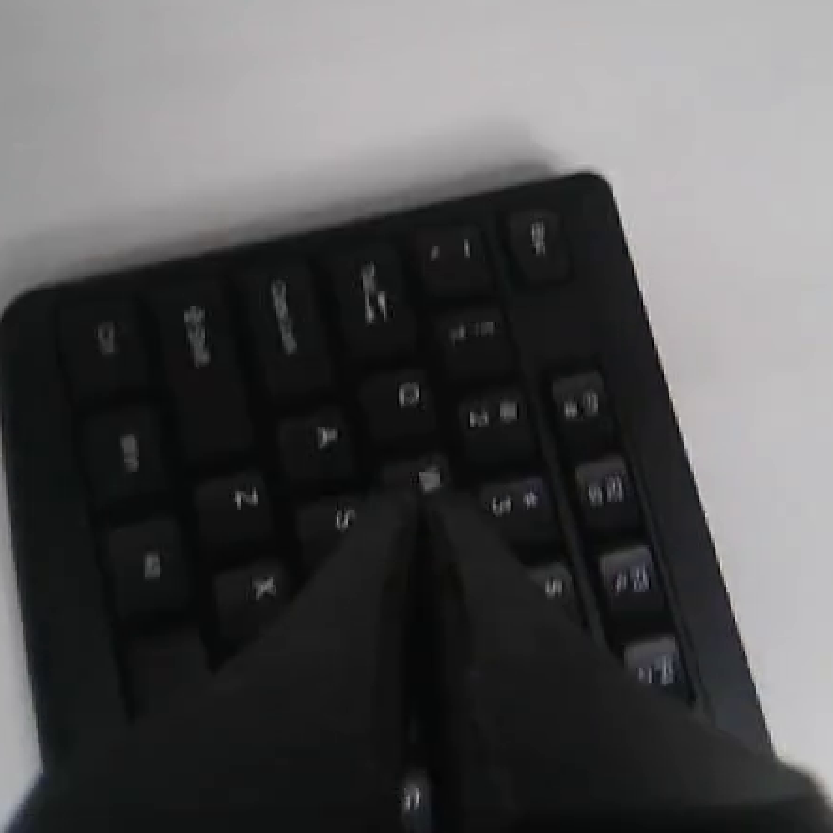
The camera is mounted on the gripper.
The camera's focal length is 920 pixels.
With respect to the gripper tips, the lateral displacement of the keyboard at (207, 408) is 0.043 meters left.
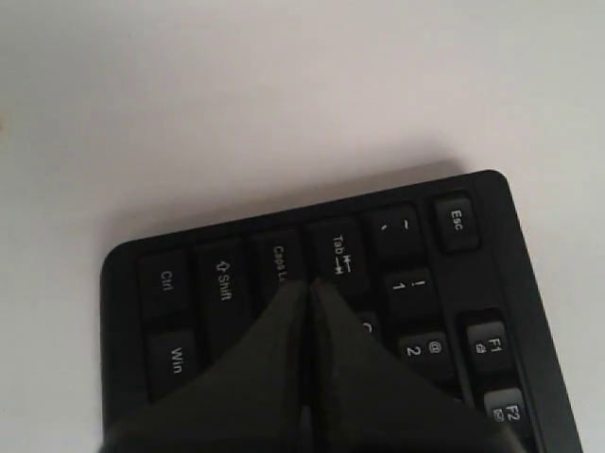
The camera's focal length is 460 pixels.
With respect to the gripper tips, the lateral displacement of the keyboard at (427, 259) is 0.039 meters right.
